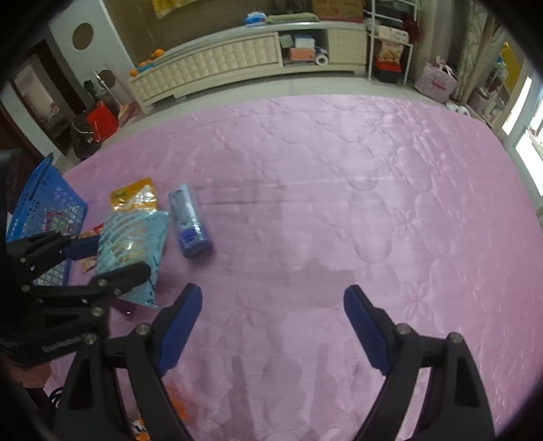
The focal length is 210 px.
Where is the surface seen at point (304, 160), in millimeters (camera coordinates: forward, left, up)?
(215, -34, 76)

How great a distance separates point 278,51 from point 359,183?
1344mm

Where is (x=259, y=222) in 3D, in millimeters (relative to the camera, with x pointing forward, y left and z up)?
(190, 12, 8)

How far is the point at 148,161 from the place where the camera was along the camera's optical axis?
0.268m

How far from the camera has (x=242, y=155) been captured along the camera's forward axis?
0.765ft

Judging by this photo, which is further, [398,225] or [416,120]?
[416,120]

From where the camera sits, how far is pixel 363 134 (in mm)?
222

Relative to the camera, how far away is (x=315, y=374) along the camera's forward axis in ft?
0.418

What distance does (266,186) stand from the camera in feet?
0.681

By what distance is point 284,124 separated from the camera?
0.248m

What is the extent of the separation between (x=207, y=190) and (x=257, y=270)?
10.8 centimetres

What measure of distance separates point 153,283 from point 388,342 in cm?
17.0

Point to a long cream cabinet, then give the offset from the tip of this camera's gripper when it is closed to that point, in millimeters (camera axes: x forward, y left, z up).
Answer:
(210, 64), offset (876, 421, 1141)

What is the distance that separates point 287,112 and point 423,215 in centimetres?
22.0

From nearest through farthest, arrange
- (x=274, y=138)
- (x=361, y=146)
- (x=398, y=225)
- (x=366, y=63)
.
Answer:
(x=398, y=225)
(x=361, y=146)
(x=274, y=138)
(x=366, y=63)

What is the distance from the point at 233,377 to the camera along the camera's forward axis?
13.4 centimetres

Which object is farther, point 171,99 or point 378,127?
point 171,99

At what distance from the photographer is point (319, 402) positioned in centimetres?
11.6
